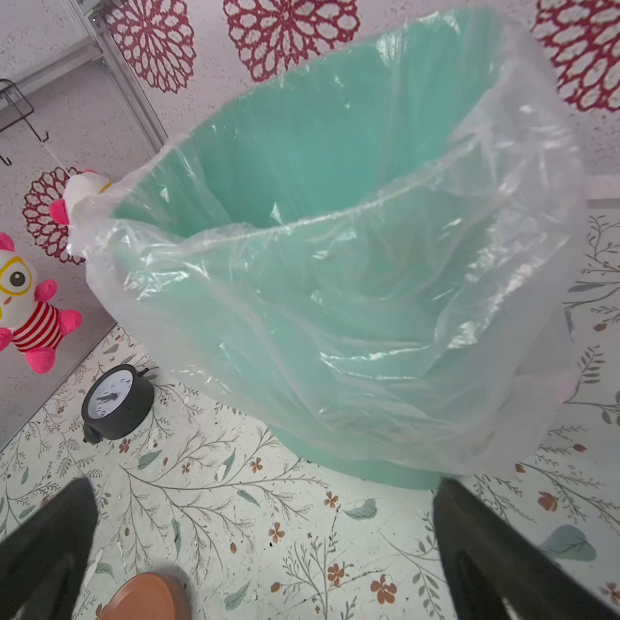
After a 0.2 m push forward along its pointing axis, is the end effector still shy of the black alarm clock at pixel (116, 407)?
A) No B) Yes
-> B
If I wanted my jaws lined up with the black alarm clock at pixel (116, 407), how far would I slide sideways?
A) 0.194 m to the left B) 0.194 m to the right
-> A
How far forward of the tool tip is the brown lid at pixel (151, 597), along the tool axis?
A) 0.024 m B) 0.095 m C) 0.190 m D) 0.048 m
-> B
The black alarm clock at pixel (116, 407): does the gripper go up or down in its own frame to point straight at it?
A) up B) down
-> B
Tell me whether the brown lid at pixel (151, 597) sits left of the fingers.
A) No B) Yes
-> B
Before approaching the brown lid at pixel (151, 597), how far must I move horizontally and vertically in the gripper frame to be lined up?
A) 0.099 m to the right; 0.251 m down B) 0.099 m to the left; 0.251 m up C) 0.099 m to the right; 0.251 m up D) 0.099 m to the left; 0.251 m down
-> D
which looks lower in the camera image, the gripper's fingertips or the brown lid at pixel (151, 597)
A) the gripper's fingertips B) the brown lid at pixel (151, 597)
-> B
